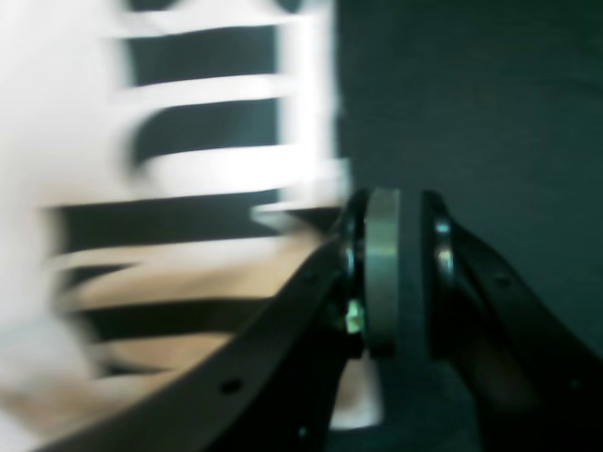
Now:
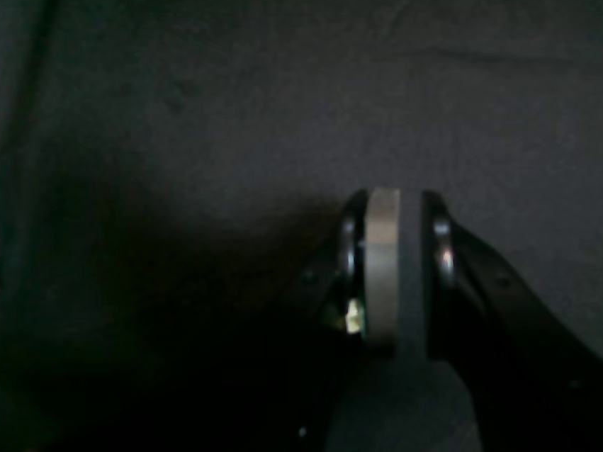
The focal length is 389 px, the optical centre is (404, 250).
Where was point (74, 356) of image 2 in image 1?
[220, 312]
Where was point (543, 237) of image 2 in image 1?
out of view
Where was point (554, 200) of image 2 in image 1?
out of view
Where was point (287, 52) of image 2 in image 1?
[448, 68]
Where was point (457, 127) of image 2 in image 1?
[582, 151]
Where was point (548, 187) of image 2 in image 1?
out of view
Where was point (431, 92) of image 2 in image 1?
[565, 117]
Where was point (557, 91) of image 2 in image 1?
out of view
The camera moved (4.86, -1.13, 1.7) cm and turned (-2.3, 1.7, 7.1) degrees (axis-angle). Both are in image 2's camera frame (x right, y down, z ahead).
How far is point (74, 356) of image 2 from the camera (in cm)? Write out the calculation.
Same point in image 1: (220, 312)
Lens distortion: small
Corrected for the turn = (220, 312) rotated by (2.3, -1.7, -7.1) degrees = (215, 320)
Shift in x = 215 - 74 = 141 px
Pixels from centre = 215 - 404 = -189 px
Depth = (focal length · move right - pixels from centre · move ahead) / shift = (389 · 4.86 - (-189) · 1.7) / 141 = (1890.54 - (-321.3)) / 141 = 2211.84 / 141 = 15.7 cm
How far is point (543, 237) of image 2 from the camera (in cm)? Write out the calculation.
Same point in image 1: out of view, so can't triangulate
Estimated depth ≈ 17.8 cm
